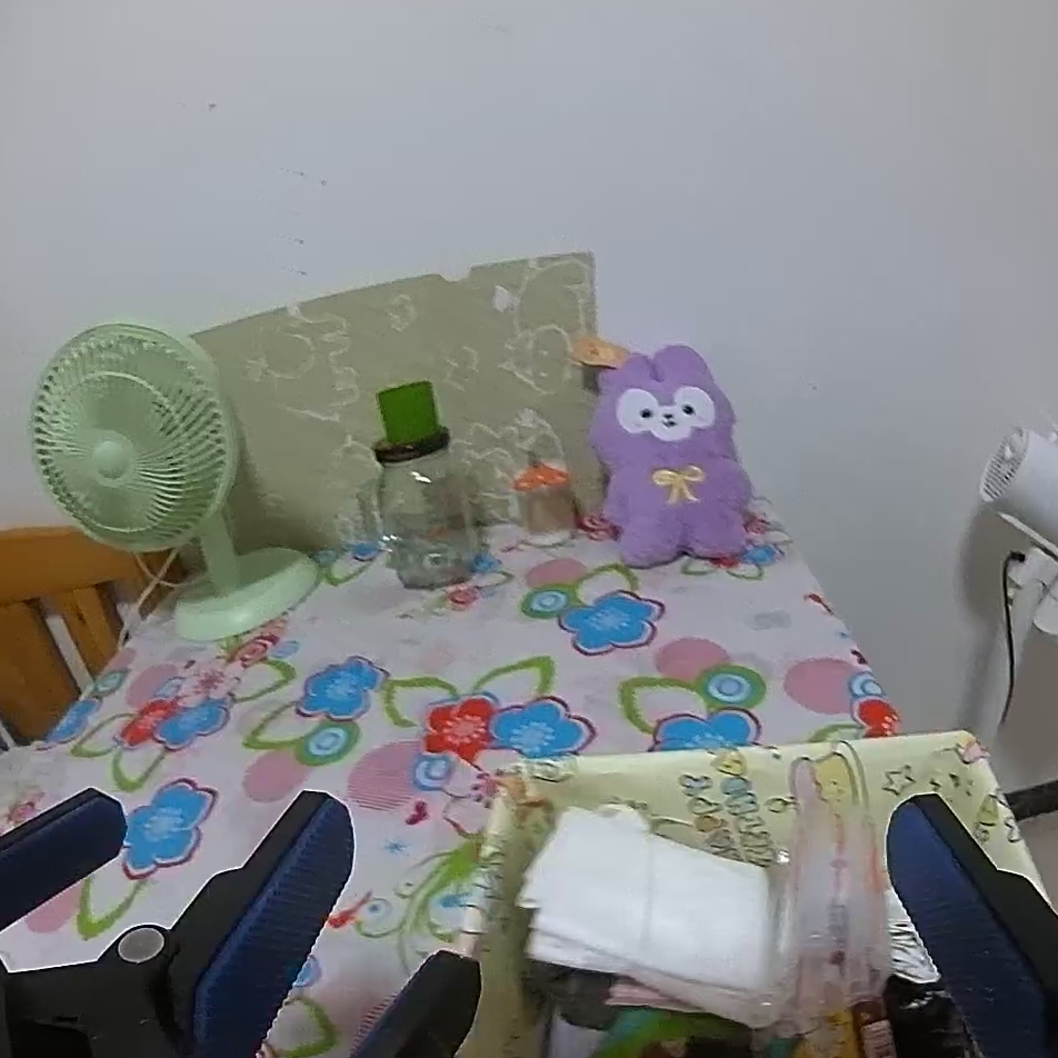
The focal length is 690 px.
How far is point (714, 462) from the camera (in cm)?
60.8
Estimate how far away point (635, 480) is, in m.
0.606
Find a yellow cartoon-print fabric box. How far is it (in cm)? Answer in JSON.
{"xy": [725, 802], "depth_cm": 26.6}
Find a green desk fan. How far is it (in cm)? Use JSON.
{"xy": [132, 417], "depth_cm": 43.5}
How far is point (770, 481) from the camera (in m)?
0.747
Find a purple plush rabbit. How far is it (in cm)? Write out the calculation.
Location: (664, 421)
Edge pixels: (607, 468), (734, 446)
Apparent size = sqrt((734 - 607)^2 + (468 - 446)^2) = 129 px
Physical size: about 12.0 cm
Distance = focal length * physical size / apparent size = 690 * 12.0 / 129 = 64.2 cm
